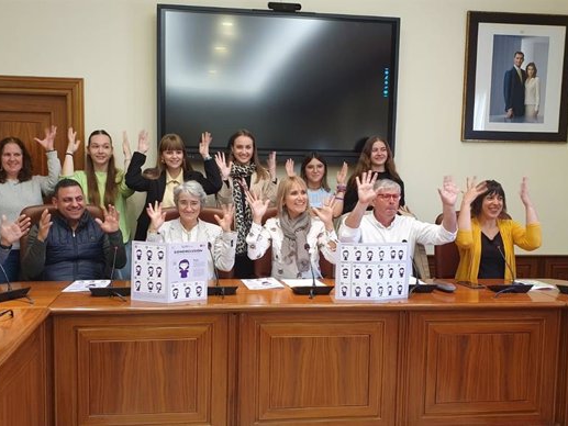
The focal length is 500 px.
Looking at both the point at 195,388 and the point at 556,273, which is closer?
the point at 195,388

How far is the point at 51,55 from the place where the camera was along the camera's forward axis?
3542 millimetres

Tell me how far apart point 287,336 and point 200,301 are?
397 millimetres

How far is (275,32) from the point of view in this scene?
3.72 metres

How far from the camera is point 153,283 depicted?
2.06 m

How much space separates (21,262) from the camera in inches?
100.0

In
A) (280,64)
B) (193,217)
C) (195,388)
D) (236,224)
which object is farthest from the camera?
(280,64)

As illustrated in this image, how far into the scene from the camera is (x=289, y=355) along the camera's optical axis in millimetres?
2101

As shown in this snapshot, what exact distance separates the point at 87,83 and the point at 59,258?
5.22 feet

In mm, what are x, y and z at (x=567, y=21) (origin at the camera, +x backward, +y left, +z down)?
(-4141, -2296, -1556)

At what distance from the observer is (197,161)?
12.4ft

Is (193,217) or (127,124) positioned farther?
(127,124)

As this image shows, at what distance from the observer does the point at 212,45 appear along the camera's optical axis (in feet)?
11.9

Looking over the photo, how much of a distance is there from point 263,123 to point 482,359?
230 centimetres

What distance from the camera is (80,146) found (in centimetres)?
365

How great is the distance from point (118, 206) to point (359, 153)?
1873 millimetres

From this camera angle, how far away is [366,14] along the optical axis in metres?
3.90

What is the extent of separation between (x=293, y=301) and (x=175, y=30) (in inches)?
93.1

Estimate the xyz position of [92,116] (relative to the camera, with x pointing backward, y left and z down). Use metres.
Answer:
(-3.64, 1.43, -0.72)

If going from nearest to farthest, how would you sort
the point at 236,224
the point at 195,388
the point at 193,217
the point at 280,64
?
1. the point at 195,388
2. the point at 193,217
3. the point at 236,224
4. the point at 280,64

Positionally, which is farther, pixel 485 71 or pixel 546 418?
pixel 485 71

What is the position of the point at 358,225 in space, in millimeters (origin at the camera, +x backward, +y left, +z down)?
(-2514, -374, 64)

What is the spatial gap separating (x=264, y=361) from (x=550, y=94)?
3481 millimetres
